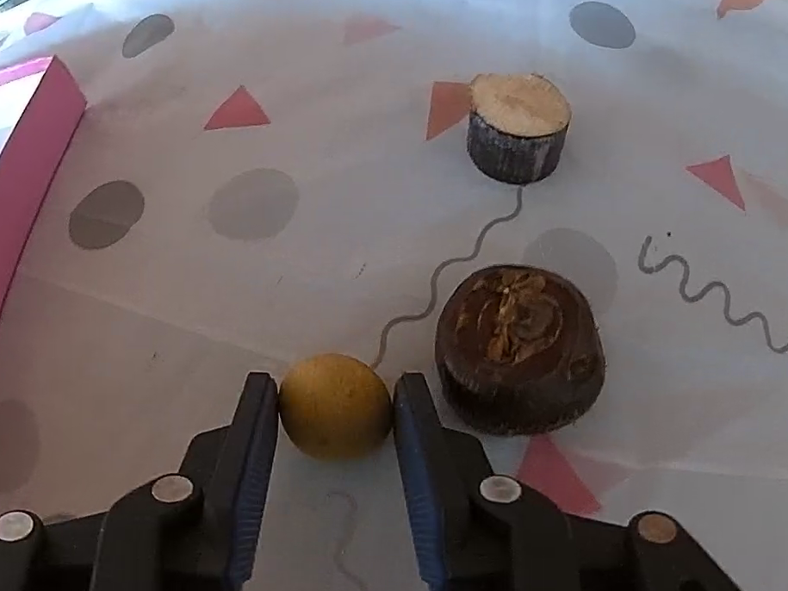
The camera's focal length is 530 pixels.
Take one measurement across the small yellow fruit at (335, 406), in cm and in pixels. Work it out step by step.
Physical span ≈ 2.5 cm
Opposite edges: (333, 353), (337, 460)
Span in the image = √((337 - 333)² + (460 - 353)²) = 107 px
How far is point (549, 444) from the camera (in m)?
0.119
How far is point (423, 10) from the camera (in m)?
0.217
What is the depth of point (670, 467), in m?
0.108
